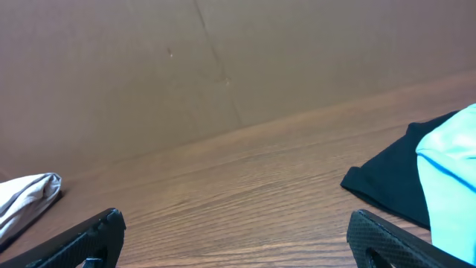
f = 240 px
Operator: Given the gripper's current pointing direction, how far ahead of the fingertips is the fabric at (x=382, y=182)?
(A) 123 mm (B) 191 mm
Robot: B
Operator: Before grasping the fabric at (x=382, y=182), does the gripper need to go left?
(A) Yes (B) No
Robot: B
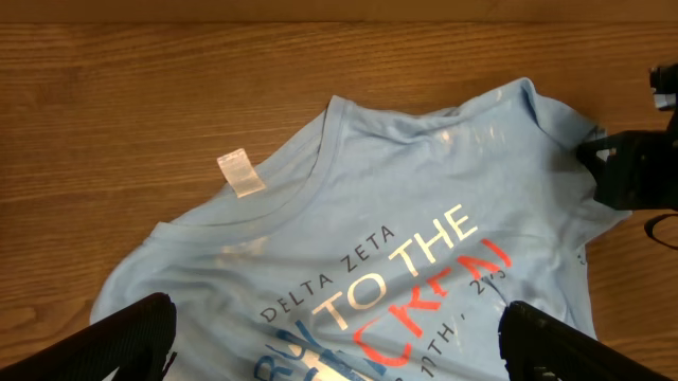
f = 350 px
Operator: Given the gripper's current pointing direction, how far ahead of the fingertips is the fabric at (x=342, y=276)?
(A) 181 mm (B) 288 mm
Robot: A
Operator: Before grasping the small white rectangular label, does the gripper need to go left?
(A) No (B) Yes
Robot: B
